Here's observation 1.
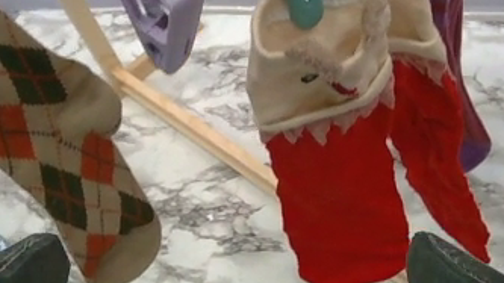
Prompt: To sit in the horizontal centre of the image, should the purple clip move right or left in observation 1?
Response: right

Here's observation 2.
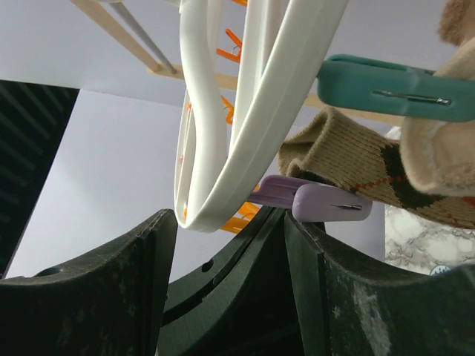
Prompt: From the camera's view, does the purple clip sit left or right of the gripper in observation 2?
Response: right

